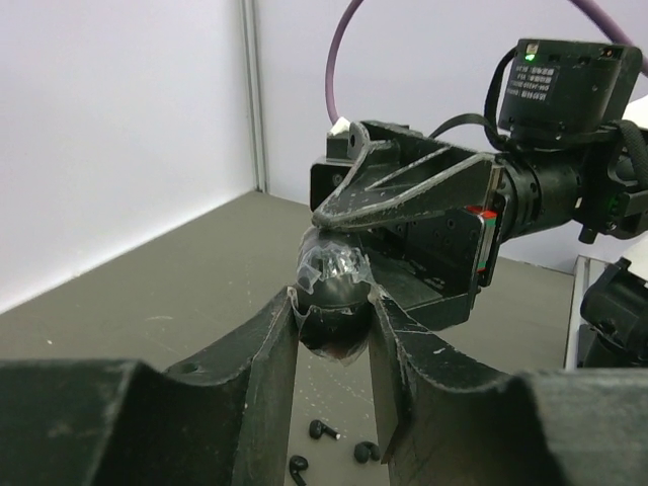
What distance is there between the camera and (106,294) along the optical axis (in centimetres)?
60.9

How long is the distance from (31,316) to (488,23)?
2.698ft

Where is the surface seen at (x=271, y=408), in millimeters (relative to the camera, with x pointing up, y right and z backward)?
(-40, -14, -95)

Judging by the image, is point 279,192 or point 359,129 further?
point 279,192

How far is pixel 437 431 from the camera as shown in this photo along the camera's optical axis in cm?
5.3

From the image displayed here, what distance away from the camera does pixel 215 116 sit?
2.805 feet

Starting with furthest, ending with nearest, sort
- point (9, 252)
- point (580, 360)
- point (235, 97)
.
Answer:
1. point (235, 97)
2. point (9, 252)
3. point (580, 360)

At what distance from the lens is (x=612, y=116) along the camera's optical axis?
235 millimetres

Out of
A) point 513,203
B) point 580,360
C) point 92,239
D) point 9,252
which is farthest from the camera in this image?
point 92,239

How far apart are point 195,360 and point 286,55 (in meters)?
0.88

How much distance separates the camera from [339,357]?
4.94 inches

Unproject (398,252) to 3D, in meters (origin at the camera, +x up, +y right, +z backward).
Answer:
(-0.005, 0.040, -0.227)

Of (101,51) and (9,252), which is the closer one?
(9,252)

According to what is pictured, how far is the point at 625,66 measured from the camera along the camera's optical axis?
0.21 metres

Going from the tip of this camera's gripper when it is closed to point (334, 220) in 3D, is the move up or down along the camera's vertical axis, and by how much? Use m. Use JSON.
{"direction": "up", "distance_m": 0.027}

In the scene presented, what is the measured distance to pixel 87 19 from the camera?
59.3 centimetres

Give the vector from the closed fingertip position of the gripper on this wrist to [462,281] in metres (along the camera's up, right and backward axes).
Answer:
(0.000, 0.064, -0.043)

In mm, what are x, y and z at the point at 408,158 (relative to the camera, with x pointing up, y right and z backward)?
(44, 41, -205)

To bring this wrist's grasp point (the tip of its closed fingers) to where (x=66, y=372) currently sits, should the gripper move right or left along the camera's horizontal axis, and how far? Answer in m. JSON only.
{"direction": "left", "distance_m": 0.024}

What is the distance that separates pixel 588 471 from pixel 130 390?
0.04m

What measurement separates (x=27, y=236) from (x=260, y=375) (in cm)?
68.5

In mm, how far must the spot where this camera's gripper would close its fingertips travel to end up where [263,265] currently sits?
547

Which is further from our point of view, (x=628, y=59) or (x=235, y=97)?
(x=235, y=97)

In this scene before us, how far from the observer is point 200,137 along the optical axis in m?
0.84

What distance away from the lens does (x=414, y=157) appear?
201mm

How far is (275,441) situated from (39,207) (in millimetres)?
671

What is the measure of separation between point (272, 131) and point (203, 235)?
32.7 centimetres
